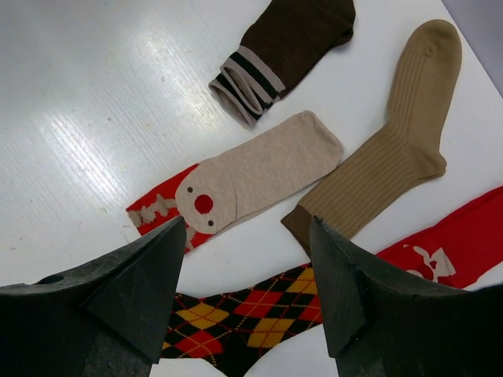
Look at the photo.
Q1. If I tell someone standing where the camera is to look right of the black-orange argyle sock at pixel x=229, y=330 to find the tan sock at pixel x=401, y=157, is that correct advice?
A1. yes

Q2. If the tan sock at pixel x=401, y=157 swapped spots with whatever lies at the centre of the frame, would the centre item head left or right?
A2. right

Q3. Is the gripper's horizontal pixel coordinate larger or smaller than the dark brown striped-cuff sock at pixel x=295, y=31's, when x is measured from the left edge of the camera image?
A3. smaller

